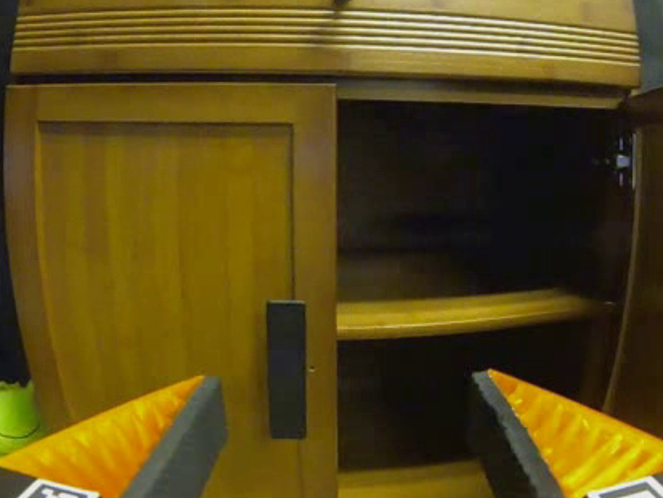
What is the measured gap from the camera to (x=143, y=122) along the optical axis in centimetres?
37.0

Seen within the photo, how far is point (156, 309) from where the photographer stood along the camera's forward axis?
40.7cm

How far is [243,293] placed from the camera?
41.1 centimetres

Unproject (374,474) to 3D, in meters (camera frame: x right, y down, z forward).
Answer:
(0.047, 0.307, 0.555)

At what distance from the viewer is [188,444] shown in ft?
0.412

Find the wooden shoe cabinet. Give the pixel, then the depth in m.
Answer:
(333,36), 0.365 m

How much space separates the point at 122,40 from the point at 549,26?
14.28 inches

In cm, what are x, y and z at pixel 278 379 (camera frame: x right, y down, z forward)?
(-4.3, 12.5, 41.6)

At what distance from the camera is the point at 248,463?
0.450 m

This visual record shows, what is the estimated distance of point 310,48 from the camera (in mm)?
366

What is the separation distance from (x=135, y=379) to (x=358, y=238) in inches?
14.28

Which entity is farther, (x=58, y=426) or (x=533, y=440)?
(x=58, y=426)

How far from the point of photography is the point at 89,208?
0.382m

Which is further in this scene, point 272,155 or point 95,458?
point 272,155

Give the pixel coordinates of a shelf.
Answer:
[469, 309]

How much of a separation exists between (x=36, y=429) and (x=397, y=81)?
592mm

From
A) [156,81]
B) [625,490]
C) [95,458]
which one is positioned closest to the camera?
[625,490]

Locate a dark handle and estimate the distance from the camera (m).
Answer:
[288, 346], 0.411 m

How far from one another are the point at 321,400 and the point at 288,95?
0.965 feet

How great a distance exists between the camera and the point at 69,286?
1.298ft
